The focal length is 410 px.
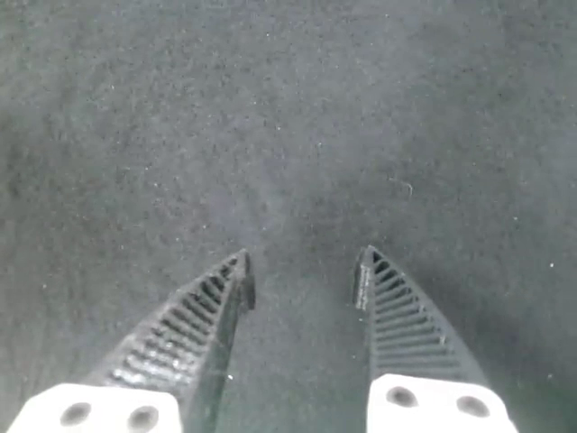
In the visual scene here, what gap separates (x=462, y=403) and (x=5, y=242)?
176mm

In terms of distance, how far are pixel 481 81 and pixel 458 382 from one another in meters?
0.12

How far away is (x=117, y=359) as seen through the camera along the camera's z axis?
87 mm

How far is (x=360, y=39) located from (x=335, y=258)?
0.09 m

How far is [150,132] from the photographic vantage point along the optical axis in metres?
0.17

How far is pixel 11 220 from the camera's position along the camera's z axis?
167 mm

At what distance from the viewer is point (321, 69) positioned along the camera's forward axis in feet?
0.54

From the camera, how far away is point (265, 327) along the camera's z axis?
153 mm

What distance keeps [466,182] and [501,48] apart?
0.06m

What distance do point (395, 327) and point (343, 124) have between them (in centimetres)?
8.9

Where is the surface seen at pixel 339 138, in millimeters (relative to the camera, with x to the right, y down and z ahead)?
(16, -31, 160)

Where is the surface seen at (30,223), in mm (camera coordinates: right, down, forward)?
(-109, 3, 166)

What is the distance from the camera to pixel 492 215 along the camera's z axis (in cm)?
15.1

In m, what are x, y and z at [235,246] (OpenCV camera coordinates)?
(-0.024, 0.012, 0.158)

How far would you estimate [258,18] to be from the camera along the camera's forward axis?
169 mm

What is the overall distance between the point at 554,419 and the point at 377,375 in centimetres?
9.9

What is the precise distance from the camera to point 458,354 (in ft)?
0.29

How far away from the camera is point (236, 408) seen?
150mm
